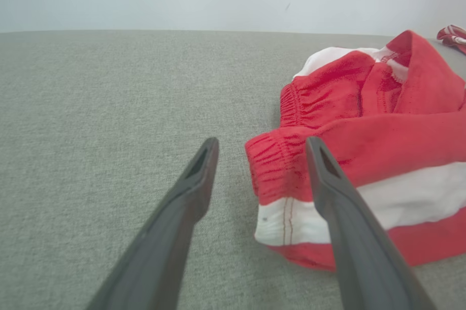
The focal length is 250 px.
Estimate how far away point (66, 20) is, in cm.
46.2
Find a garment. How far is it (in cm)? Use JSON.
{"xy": [400, 157], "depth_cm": 13.3}
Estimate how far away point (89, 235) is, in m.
0.137
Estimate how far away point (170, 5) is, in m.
0.493
